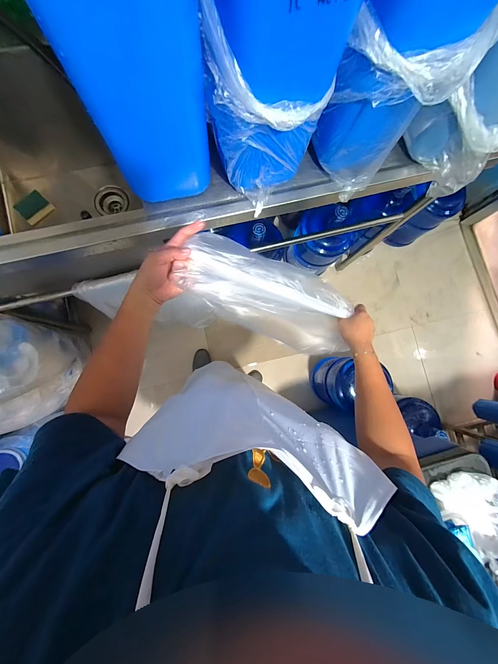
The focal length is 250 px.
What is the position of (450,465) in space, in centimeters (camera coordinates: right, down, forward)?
(49.3, 32.8, 61.8)

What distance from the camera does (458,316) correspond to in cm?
151.2

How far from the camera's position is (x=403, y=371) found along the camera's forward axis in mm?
1470

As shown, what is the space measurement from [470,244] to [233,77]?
1831 millimetres

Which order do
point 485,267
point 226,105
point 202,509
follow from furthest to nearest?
point 485,267 → point 226,105 → point 202,509

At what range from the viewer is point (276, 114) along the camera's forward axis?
0.37 m

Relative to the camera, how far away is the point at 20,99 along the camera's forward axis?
2.538 ft

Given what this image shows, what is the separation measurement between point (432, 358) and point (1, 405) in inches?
76.72

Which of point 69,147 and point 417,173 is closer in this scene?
point 417,173

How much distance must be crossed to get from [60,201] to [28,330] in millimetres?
579

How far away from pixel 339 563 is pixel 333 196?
0.66 metres

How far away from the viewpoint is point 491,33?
1.152ft

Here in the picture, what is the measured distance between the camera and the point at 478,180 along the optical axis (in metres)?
1.38

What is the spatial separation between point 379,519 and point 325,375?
102.3 centimetres

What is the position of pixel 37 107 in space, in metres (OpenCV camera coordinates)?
(-0.678, -0.719, 0.809)

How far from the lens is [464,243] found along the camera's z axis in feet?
5.05

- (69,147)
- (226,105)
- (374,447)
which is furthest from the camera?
(69,147)

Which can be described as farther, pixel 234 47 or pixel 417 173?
pixel 417 173

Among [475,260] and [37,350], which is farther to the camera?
[475,260]

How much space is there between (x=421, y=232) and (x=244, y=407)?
1534 millimetres

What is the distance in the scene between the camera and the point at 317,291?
0.53 m

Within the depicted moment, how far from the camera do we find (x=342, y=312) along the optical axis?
55.6 centimetres

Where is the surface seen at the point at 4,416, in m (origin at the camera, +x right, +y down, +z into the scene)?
(-0.784, 0.271, 0.810)
